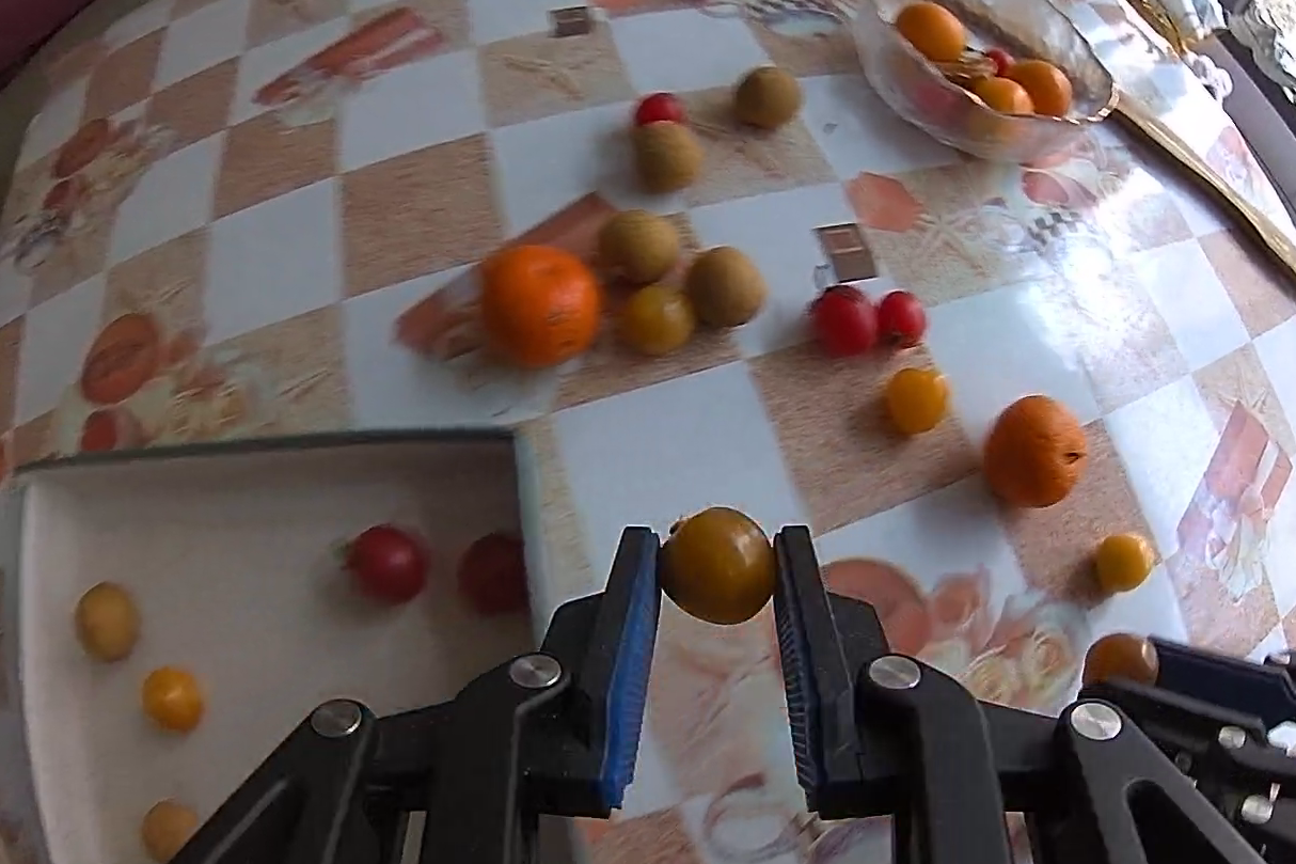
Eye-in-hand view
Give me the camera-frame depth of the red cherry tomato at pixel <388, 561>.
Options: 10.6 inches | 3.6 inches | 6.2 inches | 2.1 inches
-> 6.2 inches
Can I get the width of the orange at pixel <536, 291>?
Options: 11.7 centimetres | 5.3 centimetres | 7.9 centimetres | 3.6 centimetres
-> 3.6 centimetres
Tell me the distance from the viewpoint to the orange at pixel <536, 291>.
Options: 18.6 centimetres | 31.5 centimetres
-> 18.6 centimetres
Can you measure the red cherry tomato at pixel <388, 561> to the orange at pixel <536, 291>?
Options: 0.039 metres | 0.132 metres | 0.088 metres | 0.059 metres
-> 0.088 metres
